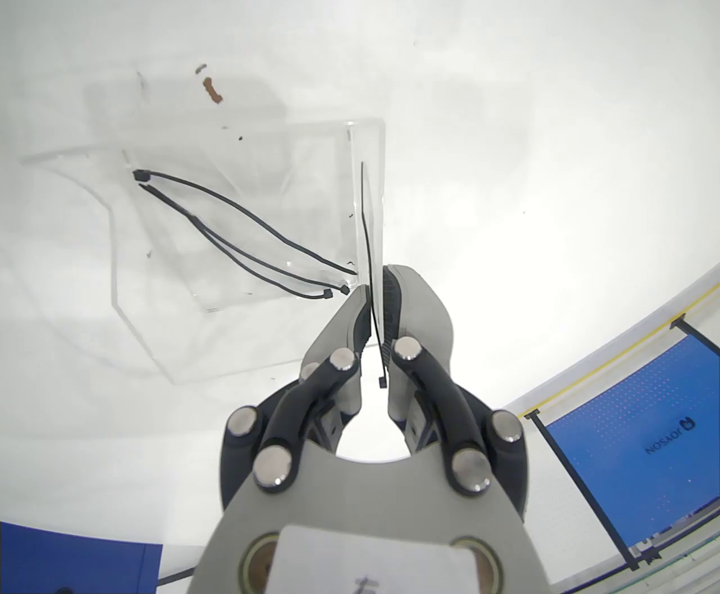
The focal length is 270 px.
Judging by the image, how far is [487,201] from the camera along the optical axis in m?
0.158

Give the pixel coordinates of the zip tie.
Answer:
(366,224)

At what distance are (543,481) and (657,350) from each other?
1.503 metres

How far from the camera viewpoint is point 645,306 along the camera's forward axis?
0.262 meters

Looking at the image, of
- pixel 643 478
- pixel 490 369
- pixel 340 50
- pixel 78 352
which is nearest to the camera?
pixel 340 50

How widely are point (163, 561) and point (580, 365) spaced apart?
8.910ft

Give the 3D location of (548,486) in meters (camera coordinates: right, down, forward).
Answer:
(1.535, 1.665, 2.109)

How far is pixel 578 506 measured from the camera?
1.921 m

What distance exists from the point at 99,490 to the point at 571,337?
486 mm

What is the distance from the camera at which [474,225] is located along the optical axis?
0.536ft

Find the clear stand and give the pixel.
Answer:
(247, 331)

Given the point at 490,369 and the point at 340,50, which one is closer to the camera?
the point at 340,50

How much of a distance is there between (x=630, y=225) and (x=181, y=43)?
29.9 centimetres

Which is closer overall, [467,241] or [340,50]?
[340,50]

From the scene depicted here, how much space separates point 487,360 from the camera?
0.244 m

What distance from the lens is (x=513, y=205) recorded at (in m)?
0.161

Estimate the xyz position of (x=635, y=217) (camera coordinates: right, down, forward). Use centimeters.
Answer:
(20.3, -5.2, 18.8)

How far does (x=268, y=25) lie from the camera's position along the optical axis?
108mm

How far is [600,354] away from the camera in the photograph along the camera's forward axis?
2085 mm
